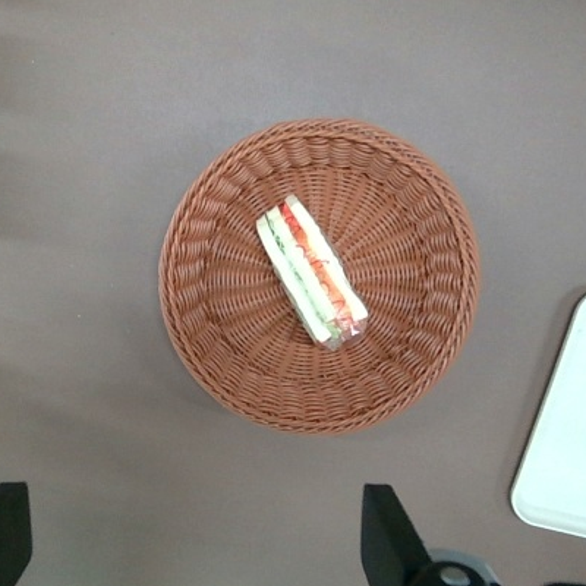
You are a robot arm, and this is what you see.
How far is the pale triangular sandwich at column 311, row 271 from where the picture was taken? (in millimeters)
About 483 mm from the camera.

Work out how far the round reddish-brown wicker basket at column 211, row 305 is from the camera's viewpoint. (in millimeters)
Around 572 mm.

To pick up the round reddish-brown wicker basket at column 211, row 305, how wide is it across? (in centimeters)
I'd say 29.2 cm.

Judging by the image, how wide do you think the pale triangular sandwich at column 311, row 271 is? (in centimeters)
5.2 cm or so.

